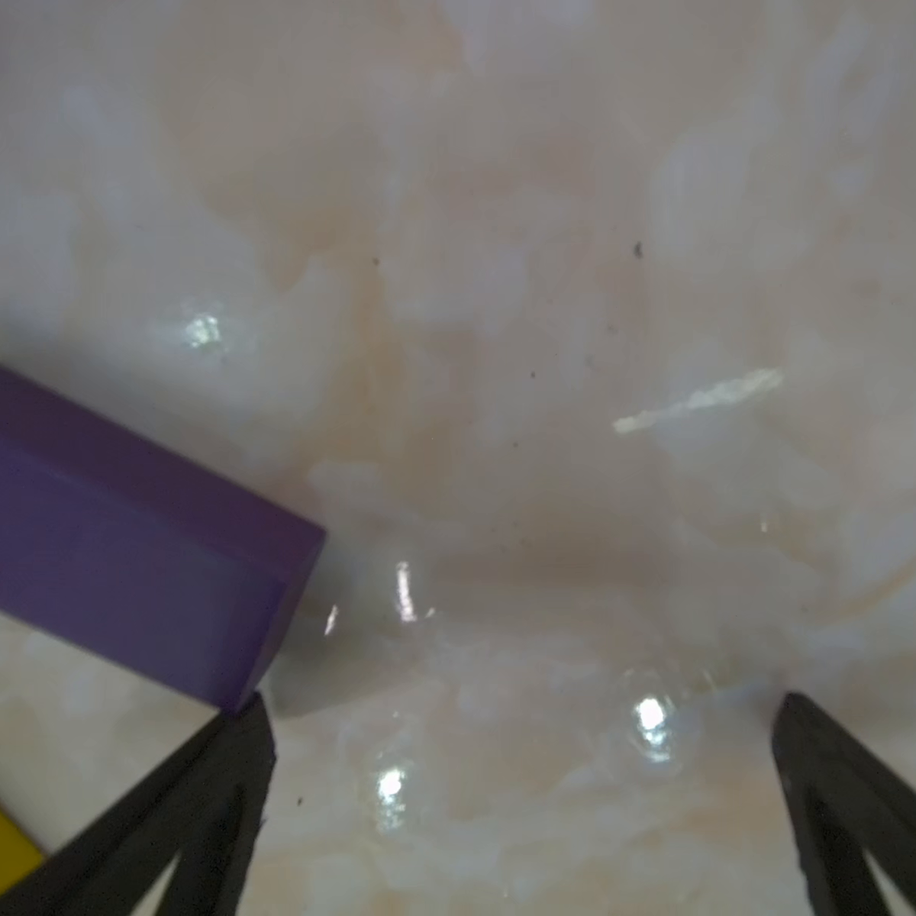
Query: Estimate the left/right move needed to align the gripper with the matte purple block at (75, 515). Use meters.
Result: Left by 0.06 metres.
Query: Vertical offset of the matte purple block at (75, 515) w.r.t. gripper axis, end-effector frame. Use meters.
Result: Up by 0.05 metres.
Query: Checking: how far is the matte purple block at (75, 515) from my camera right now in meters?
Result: 0.07 metres.
